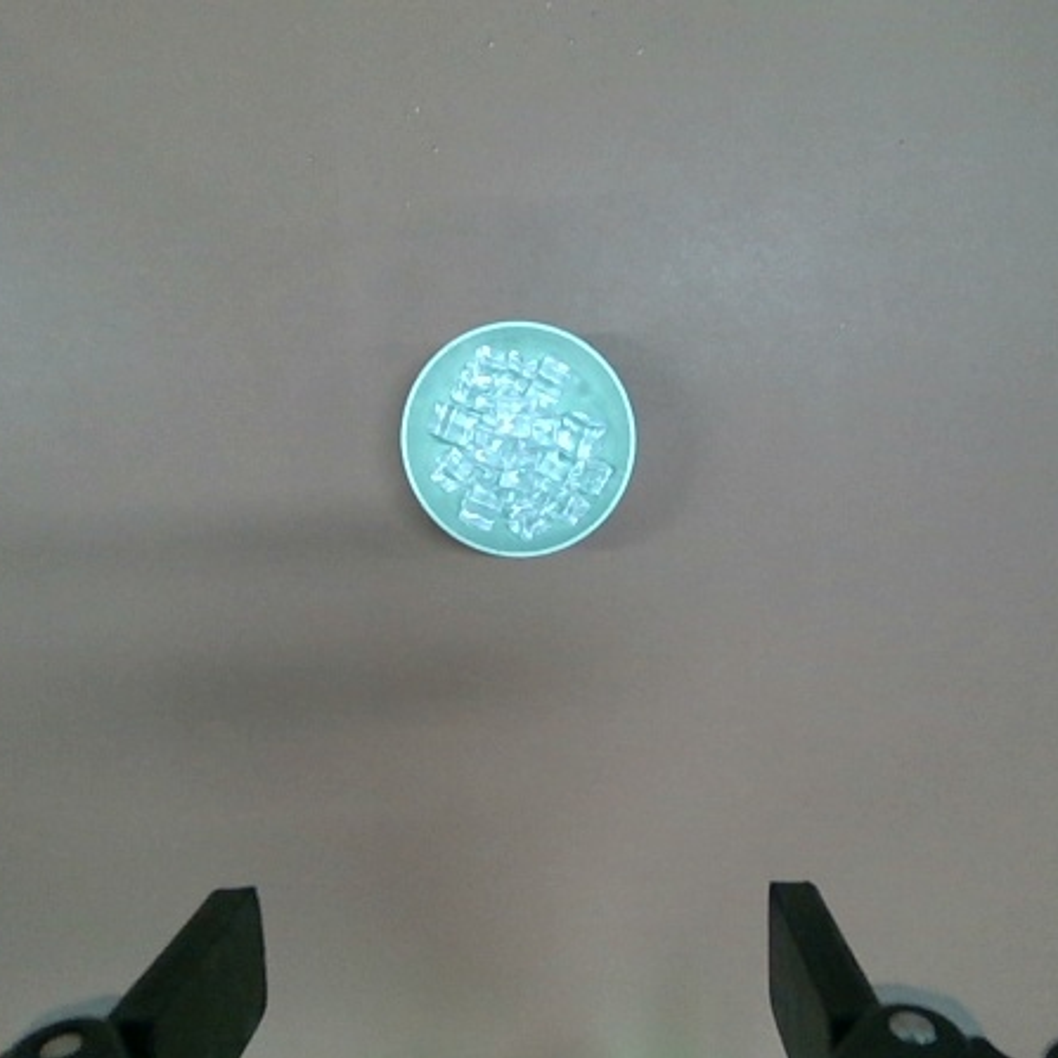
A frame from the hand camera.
The pale green bowl at (595, 391) has a width of 13.6 centimetres.
The scene depth at the pale green bowl at (595, 391) is 54.9 centimetres.
